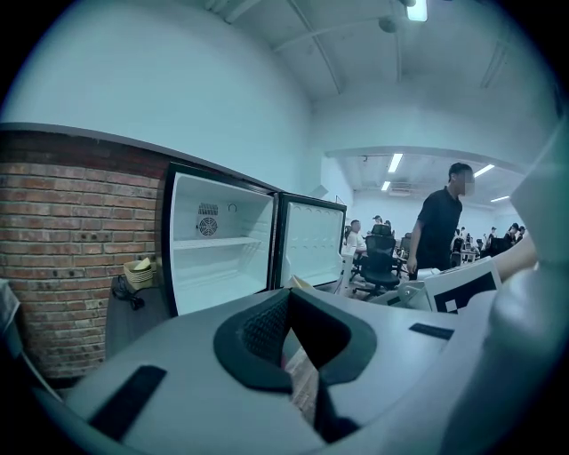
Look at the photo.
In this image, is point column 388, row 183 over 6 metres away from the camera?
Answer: no
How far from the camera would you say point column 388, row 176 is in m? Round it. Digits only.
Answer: 3.6
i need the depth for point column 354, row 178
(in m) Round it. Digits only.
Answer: 4.0
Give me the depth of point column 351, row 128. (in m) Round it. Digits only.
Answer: 1.5
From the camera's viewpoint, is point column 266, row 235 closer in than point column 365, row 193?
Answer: yes
